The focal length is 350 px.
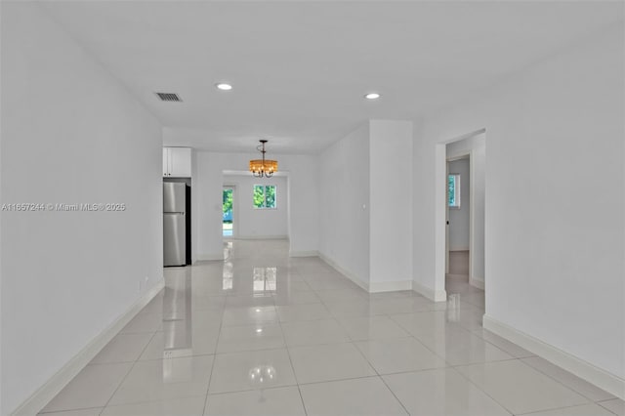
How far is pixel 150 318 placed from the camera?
162 inches

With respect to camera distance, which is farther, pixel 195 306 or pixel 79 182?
pixel 195 306

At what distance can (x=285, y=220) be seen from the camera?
44.0ft

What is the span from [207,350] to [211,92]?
105 inches

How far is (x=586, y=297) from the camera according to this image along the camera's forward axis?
2674 mm

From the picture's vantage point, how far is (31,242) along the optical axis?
2.20 meters

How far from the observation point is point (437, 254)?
4.82 metres

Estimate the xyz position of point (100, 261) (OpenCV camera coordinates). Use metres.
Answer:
(-1.93, 0.48, 3.19)

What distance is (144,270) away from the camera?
4.48 m

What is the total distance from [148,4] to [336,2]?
116 cm

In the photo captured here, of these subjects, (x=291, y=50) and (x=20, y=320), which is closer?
(x=20, y=320)

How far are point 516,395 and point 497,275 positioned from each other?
141 cm

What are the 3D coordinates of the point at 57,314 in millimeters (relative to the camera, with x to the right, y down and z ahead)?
(-1790, 749, 2455)

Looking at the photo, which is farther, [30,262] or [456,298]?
[456,298]

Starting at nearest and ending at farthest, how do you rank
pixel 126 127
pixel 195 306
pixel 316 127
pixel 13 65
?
pixel 13 65
pixel 126 127
pixel 195 306
pixel 316 127

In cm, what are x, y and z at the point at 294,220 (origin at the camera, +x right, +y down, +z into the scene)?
(-46, 31, 888)

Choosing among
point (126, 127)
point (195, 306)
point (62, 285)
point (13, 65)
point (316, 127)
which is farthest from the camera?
point (316, 127)

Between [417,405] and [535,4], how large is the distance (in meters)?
2.70

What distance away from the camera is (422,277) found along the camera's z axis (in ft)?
16.9

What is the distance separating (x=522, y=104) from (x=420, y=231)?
7.72 feet

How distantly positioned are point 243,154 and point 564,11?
23.3ft

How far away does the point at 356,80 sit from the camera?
11.7ft

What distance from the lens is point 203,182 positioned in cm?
835
